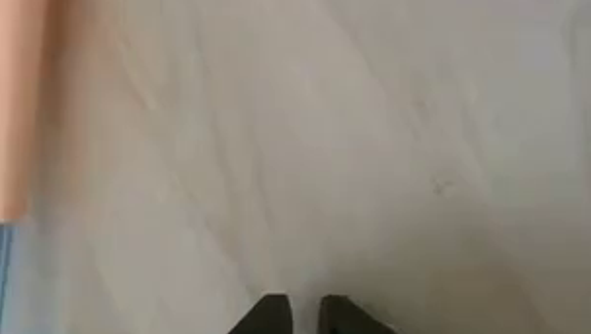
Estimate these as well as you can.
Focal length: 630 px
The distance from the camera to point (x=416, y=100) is 104 mm.
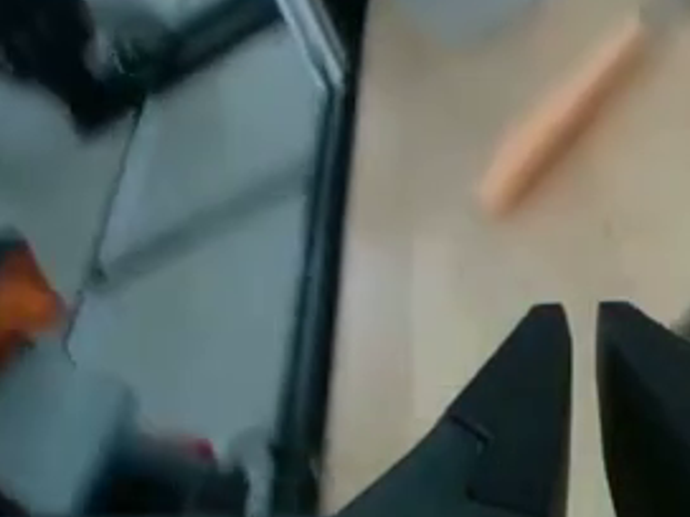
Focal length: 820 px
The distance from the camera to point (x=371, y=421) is 359 mm.
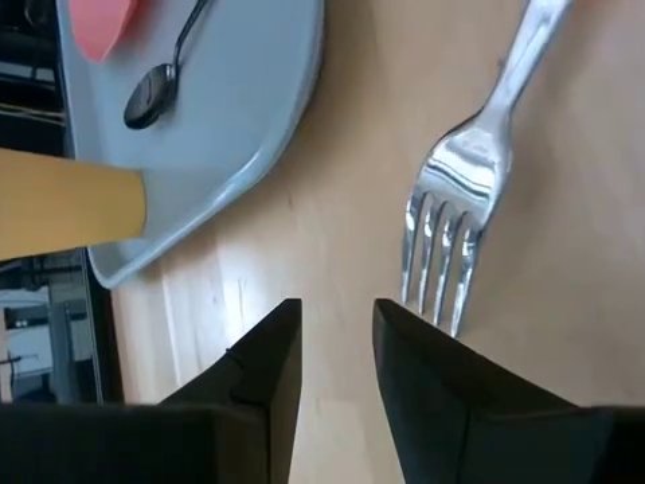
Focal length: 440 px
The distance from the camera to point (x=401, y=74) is 150 mm.
